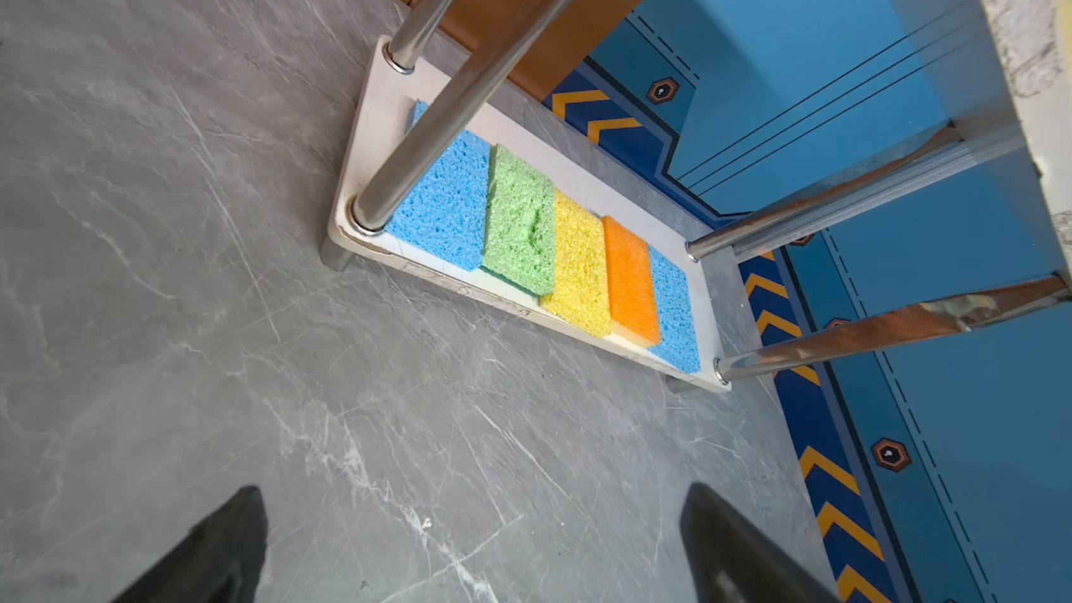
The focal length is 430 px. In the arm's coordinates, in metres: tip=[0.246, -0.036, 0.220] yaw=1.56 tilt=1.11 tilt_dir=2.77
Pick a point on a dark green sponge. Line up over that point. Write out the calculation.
Dark green sponge: pixel (519, 245)
Where the gripper would land: (252, 525)
Gap right in the picture ≈ 0.137 m
Gap up in the picture ≈ 0.182 m
Picture right, in the arm's axes = (cos(yaw), sin(yaw)) = (cos(1.56), sin(1.56)) = (0.011, 1.000)
Picture up, in the arm's axes = (-sin(yaw), cos(yaw)) = (-1.000, 0.011)
Move = gap right * picture right + gap up * picture up = 0.137 * (0.011, 1.000) + 0.182 * (-1.000, 0.011) = (-0.180, 0.139) m
Goal = tip + move = (0.246, -0.036) + (-0.180, 0.139) = (0.066, 0.103) m
Distance to move = sqrt((-0.180)^2 + 0.139^2) = 0.227 m
Lined up to begin with (within 0.02 m)? 0.227 >= 0.02, so no
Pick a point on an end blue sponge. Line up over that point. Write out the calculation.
End blue sponge: pixel (438, 218)
Where the gripper would land: (252, 525)
Gap right in the picture ≈ 0.064 m
Gap up in the picture ≈ 0.180 m
Picture right, in the arm's axes = (cos(yaw), sin(yaw)) = (cos(1.56), sin(1.56)) = (0.011, 1.000)
Picture up, in the arm's axes = (-sin(yaw), cos(yaw)) = (-1.000, 0.011)
Move = gap right * picture right + gap up * picture up = 0.064 * (0.011, 1.000) + 0.180 * (-1.000, 0.011) = (-0.179, 0.066) m
Goal = tip + move = (0.246, -0.036) + (-0.179, 0.066) = (0.067, 0.030) m
Distance to move = sqrt((-0.179)^2 + 0.066^2) = 0.191 m
Lined up to begin with (within 0.02 m)? 0.191 >= 0.02, so no
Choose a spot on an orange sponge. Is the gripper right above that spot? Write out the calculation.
Orange sponge: pixel (628, 268)
Where the gripper would land: (252, 525)
Gap right in the picture ≈ 0.286 m
Gap up in the picture ≈ 0.211 m
Picture right, in the arm's axes = (cos(yaw), sin(yaw)) = (cos(1.56), sin(1.56)) = (0.011, 1.000)
Picture up, in the arm's axes = (-sin(yaw), cos(yaw)) = (-1.000, 0.011)
Move = gap right * picture right + gap up * picture up = 0.286 * (0.011, 1.000) + 0.211 * (-1.000, 0.011) = (-0.208, 0.288) m
Goal = tip + move = (0.246, -0.036) + (-0.208, 0.288) = (0.038, 0.252) m
Distance to move = sqrt((-0.208)^2 + 0.288^2) = 0.355 m
Lined up (within 0.02 m)? 0.355 >= 0.02, so no
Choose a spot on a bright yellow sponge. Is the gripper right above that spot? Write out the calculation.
Bright yellow sponge: pixel (578, 300)
Where the gripper would land: (252, 525)
Gap right in the picture ≈ 0.205 m
Gap up in the picture ≈ 0.156 m
Picture right, in the arm's axes = (cos(yaw), sin(yaw)) = (cos(1.56), sin(1.56)) = (0.011, 1.000)
Picture up, in the arm's axes = (-sin(yaw), cos(yaw)) = (-1.000, 0.011)
Move = gap right * picture right + gap up * picture up = 0.205 * (0.011, 1.000) + 0.156 * (-1.000, 0.011) = (-0.154, 0.207) m
Goal = tip + move = (0.246, -0.036) + (-0.154, 0.207) = (0.092, 0.171) m
Distance to move = sqrt((-0.154)^2 + 0.207^2) = 0.258 m
Lined up (within 0.02 m)? 0.258 >= 0.02, so no
